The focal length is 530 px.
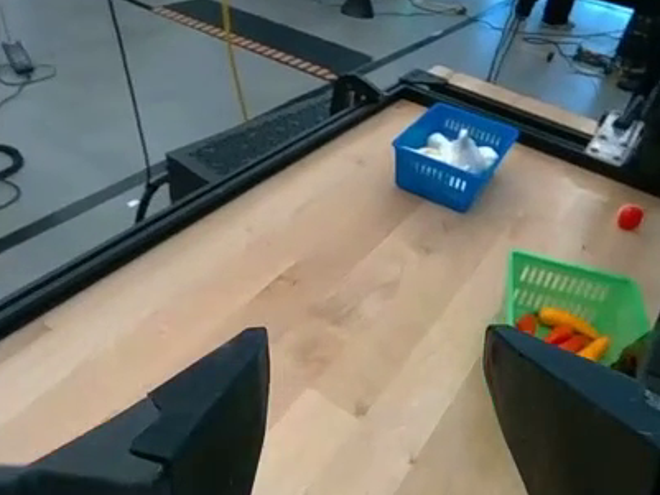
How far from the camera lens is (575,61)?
362.7 cm

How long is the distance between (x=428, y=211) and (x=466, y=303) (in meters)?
0.15

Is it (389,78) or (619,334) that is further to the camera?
(389,78)

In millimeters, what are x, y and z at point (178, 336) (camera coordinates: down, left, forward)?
(72, 123, 428)

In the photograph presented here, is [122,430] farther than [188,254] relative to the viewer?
No

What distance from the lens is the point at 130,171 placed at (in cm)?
213.4

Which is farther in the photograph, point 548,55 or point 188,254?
point 548,55

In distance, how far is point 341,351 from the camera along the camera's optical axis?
43.7 cm

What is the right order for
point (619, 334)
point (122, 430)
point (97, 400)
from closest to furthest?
point (122, 430)
point (97, 400)
point (619, 334)

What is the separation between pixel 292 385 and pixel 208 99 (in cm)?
246.8

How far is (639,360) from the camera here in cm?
31.7

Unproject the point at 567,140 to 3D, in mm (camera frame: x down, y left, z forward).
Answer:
(-151, -335, 760)

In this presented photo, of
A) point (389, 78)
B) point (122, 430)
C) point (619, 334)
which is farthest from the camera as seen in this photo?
point (389, 78)

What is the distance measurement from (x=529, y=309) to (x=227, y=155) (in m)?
0.77

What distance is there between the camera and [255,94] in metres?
2.76

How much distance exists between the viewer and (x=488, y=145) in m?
0.69

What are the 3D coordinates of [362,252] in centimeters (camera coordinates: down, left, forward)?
(0.5, -3.3, 53.8)

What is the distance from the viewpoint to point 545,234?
0.60m

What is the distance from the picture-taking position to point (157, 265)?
487mm

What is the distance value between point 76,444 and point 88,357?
37.8 cm

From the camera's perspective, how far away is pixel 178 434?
0.06 meters

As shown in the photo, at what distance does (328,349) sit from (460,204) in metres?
0.26

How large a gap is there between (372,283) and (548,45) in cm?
386.5
